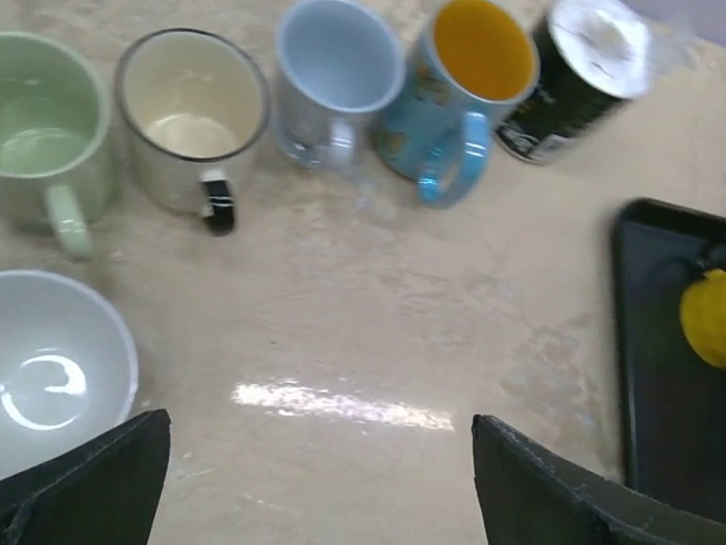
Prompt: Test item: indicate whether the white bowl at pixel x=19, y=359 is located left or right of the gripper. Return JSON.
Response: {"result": "left"}

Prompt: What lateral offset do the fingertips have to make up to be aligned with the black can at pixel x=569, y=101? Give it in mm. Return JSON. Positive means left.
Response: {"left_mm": -184}

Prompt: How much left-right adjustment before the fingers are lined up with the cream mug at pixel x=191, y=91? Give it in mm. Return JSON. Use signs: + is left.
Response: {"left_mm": 96}

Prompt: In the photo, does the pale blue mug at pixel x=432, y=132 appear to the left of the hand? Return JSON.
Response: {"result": false}

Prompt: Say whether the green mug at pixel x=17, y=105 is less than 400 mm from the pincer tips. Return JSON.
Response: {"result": true}

